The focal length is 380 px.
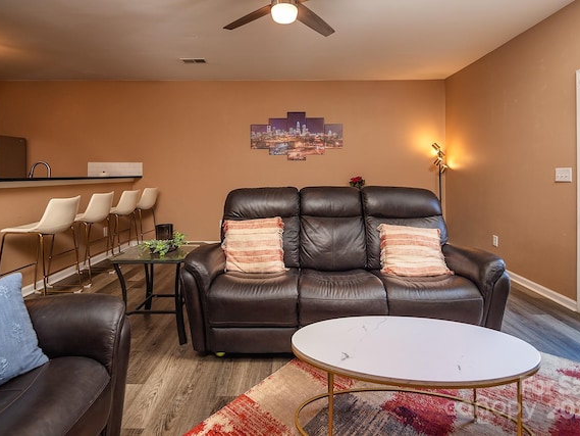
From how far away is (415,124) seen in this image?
5.95 metres

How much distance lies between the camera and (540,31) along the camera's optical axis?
3.54 meters

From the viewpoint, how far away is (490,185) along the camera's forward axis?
4534 millimetres

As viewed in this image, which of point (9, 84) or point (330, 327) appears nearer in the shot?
point (330, 327)

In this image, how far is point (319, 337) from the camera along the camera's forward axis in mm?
1601

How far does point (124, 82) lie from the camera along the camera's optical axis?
19.4 feet

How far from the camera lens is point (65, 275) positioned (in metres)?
4.39

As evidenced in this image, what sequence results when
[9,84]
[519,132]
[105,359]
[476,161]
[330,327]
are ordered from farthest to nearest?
[9,84]
[476,161]
[519,132]
[330,327]
[105,359]

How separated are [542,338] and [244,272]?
212 cm

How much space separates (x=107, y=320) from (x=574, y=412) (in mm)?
2097

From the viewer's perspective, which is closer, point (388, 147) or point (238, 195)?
point (238, 195)

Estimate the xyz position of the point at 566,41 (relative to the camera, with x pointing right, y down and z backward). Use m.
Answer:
(2.39, -1.53, -3.20)

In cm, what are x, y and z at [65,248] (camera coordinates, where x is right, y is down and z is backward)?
(-257, 35, -438)

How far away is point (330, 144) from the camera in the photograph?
19.6 ft

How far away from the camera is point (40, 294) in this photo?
3762 millimetres

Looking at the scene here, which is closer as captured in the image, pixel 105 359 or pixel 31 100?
pixel 105 359

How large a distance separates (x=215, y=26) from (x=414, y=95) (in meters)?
3.44

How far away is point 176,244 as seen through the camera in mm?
2928

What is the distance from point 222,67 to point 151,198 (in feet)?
7.02

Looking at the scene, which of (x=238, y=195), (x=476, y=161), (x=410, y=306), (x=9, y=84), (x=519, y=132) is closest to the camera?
(x=410, y=306)

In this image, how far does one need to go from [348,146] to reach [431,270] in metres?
3.74

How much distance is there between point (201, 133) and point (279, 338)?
4450mm

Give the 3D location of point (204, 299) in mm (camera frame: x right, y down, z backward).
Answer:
(-515, 491, -2282)
